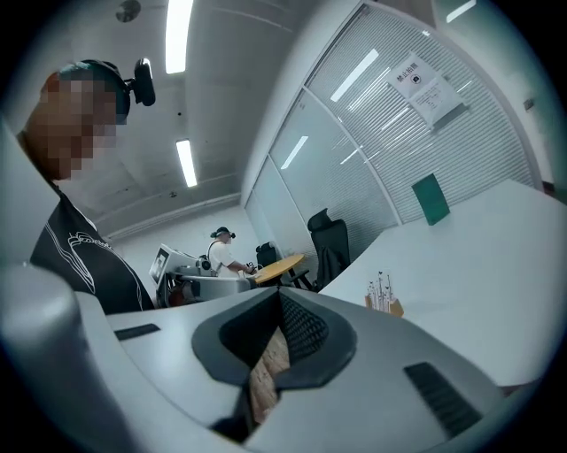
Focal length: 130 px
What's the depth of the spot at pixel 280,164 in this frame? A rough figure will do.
2.0 metres.
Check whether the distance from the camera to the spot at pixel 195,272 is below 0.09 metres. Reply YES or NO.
NO.
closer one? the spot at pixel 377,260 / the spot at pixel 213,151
The spot at pixel 377,260.
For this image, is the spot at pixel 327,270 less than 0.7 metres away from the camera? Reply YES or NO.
NO.
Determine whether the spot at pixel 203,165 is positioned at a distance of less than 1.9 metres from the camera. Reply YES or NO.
NO.
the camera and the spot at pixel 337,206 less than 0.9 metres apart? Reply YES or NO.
NO.
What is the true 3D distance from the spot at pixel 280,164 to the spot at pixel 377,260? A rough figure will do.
1.8 metres.
